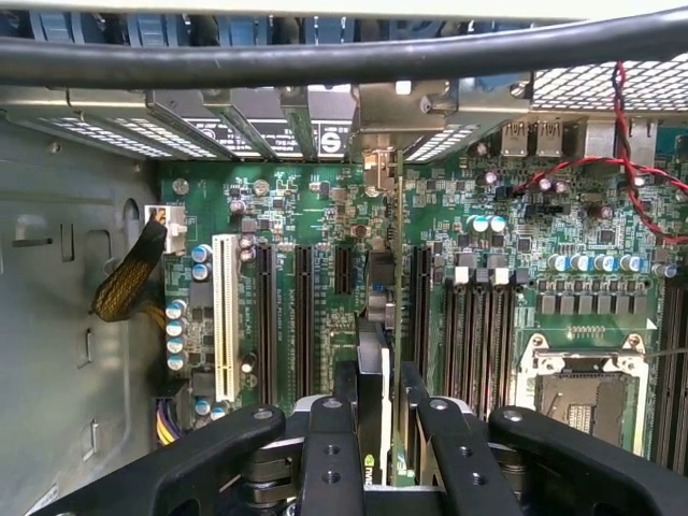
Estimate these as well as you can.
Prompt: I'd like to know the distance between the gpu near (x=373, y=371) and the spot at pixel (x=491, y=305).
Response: Approx. 11.6 centimeters.

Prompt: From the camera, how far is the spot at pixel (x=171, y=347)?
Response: Approx. 22.1 centimeters.

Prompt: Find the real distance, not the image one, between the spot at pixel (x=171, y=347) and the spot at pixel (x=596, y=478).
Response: Approx. 19.7 centimeters.

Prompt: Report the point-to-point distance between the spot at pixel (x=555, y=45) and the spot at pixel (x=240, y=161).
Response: Approx. 17.2 centimeters.

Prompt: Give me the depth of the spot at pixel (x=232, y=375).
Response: Approx. 21.8 centimeters.

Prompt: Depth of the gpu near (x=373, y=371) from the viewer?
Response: Approx. 13.6 centimeters.

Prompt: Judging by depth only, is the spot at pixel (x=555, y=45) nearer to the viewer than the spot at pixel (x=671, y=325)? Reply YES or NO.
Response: YES.

